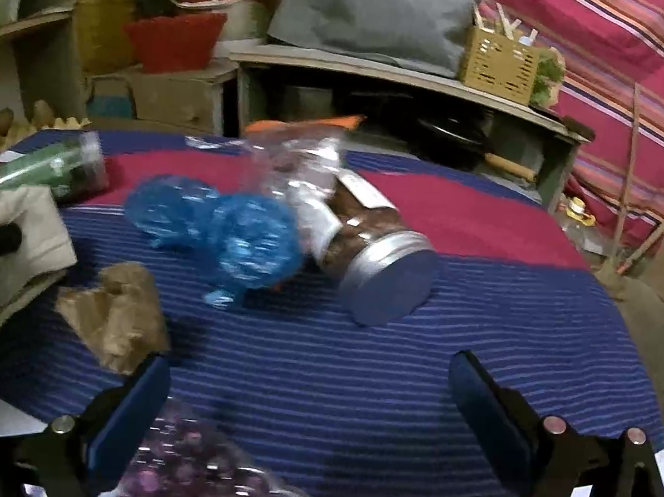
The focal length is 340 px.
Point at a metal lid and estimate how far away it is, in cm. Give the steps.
Pixel: (390, 277)
Edge pixels: (348, 309), (432, 248)
Size in the image = √((432 - 348)² + (309 - 248)²) = 104 px
Real size ≈ 5.2 cm
Distance from the camera = focal length × real size / size in the image = 340 × 5.2 / 104 = 17.0 cm
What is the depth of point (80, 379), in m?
0.139
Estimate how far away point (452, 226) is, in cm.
25.5
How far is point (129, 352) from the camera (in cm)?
13.1
